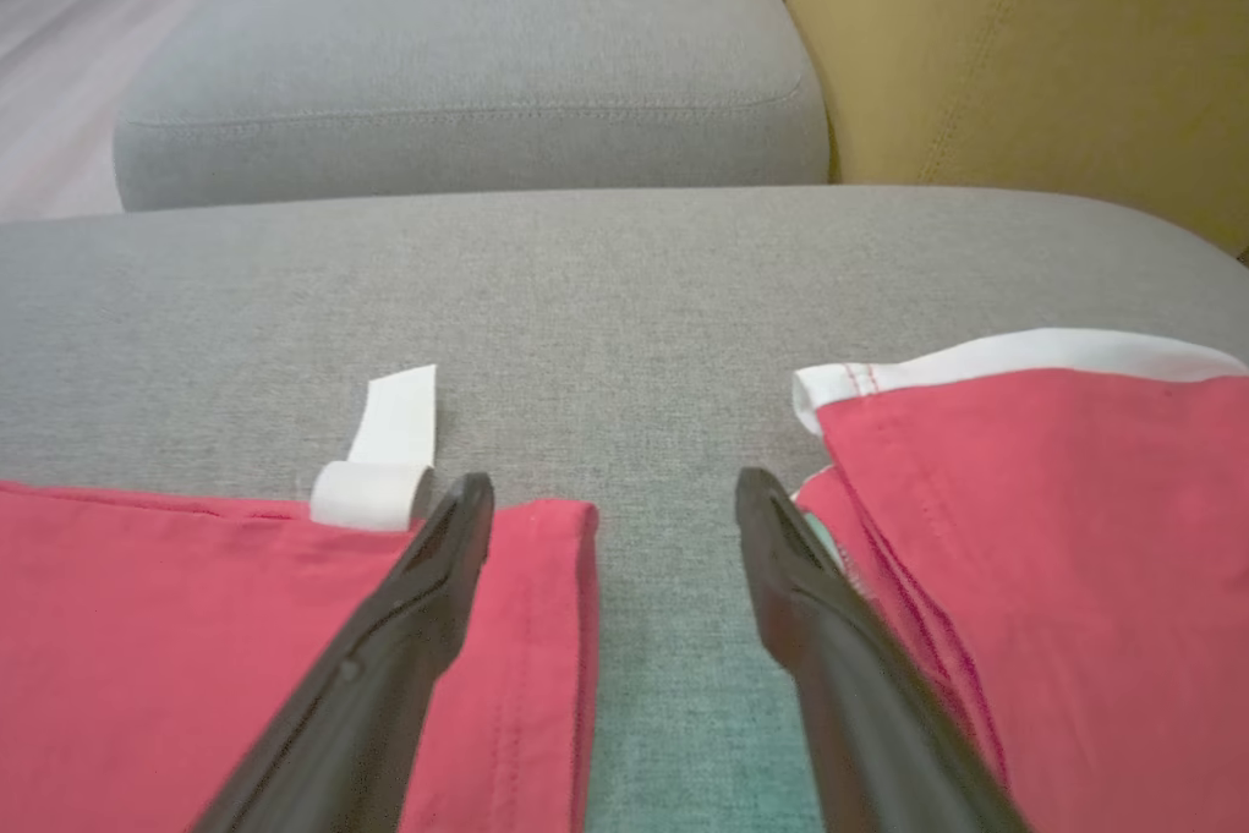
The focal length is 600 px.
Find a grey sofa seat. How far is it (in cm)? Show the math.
Position in the image: (405, 72)
Opposite edges: (133, 83), (806, 57)
Size in pixels = sqrt((806 - 133)**2 + (83 - 57)**2) = 674 px
Actual size ~ 51.0 cm
Distance from the camera = focal length * actual size / size in pixels = 600 * 51.0 / 674 = 45.4 cm
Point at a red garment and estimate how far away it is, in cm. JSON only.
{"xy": [80, 633], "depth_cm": 14.5}
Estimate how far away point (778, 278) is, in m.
0.24
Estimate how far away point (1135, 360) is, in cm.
15.8
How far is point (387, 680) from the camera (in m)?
0.07
